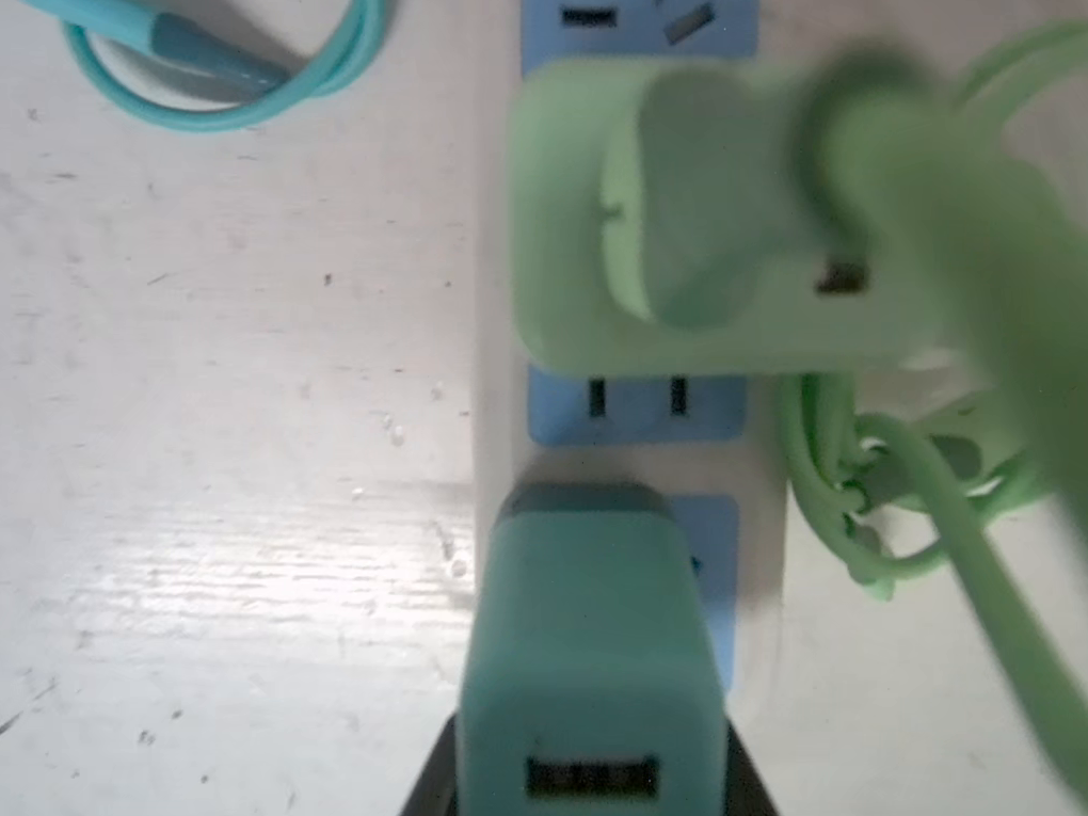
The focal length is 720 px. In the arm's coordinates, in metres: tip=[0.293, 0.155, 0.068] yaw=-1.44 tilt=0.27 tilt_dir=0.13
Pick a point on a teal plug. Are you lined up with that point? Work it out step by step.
Teal plug: pixel (592, 660)
Spot straight below the gripper: (579, 747)
Gap right in the picture ≈ 0.001 m
Gap up in the picture ≈ 0.024 m
Picture right, in the arm's axes = (cos(yaw), sin(yaw)) = (cos(-1.44), sin(-1.44)) = (0.130, -0.991)
Picture up, in the arm's axes = (-sin(yaw), cos(yaw)) = (0.991, 0.130)
Move = gap right * picture right + gap up * picture up = 0.001 * (0.130, -0.991) + 0.024 * (0.991, 0.130) = (0.024, 0.002) m
Target = tip + move = (0.293, 0.155) + (0.024, 0.002) = (0.317, 0.157) m
Length of the move = sqrt(0.024^2 + 0.002^2) = 0.024 m
Lined up (within 0.02 m)? 0.024 >= 0.02, so no
